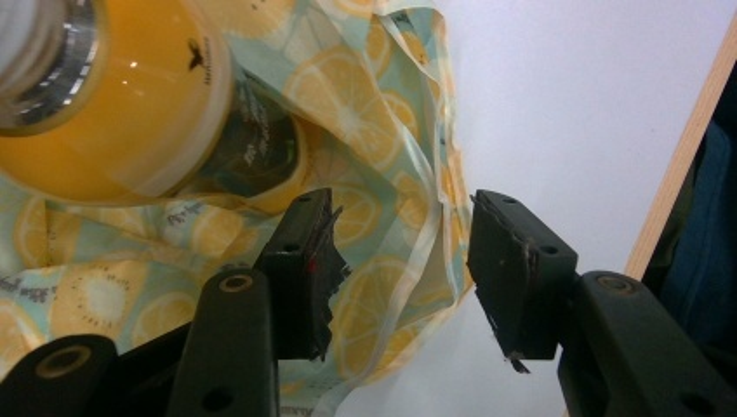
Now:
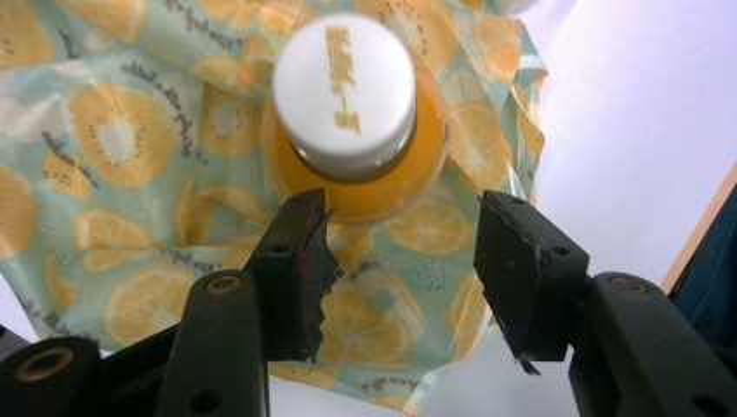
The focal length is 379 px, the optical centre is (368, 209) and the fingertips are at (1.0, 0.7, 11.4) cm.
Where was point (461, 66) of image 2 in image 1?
[307, 8]
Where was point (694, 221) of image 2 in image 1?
[657, 182]
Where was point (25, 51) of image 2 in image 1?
out of view
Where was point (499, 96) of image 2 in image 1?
[357, 35]
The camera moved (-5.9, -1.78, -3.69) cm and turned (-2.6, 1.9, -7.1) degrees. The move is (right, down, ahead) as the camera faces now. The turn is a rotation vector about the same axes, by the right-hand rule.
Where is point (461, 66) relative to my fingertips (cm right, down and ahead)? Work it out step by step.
In image 1: (307, 8)
Lens distortion: small
With the camera's turn undone = (307, 8) rotated by (2.6, -1.9, 7.1) degrees = (320, -23)
Disparity in x = 320 - 461 = -141 px
Pixels from centre = 320 - 368 = -48 px
Depth = (focal length · move right - pixels from centre · move ahead) / disparity = (379 · (-5.9) - (-48) · (-3.69)) / (-141) = (-2236.1 - 177.12) / (-141) = -2413.22 / (-141) = 17.1 cm
Right of the camera = (x - centre x) · depth / focal length = (461 - 368) · 17.1 / 379 = 4.2 cm
Down from the camera = (y - centre y) · depth / focal length = (66 - 209) · 17.1 / 379 = -6.5 cm
Offset = (right, down, depth) - fingertips = (4.2, -6.5, 17.1) - (1.0, 0.7, 11.4) = (3.2, -7.2, 5.7) cm
Between the fingers? no
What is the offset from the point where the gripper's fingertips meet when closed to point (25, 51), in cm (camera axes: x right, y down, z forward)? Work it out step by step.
In image 1: out of view, so can't triangulate
Depth ≈ 15.6 cm
Right of the camera ≈ -14.3 cm
Down from the camera ≈ -6.6 cm
Offset = (right, down, depth) - fingertips = (-14.3, -6.6, 15.6) - (1.0, 0.7, 11.4) = (-15.3, -7.3, 4.2) cm
Between the fingers? no
